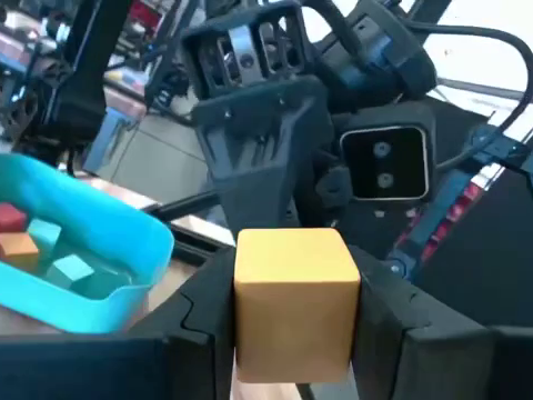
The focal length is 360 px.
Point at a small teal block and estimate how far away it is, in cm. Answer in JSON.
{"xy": [44, 231], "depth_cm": 37.8}
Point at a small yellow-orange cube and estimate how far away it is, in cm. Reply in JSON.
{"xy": [18, 248], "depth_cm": 33.5}
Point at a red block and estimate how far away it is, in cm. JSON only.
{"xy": [0, 215], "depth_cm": 36.1}
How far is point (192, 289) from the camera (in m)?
0.076
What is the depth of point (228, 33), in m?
0.158
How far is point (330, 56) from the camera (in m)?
0.234
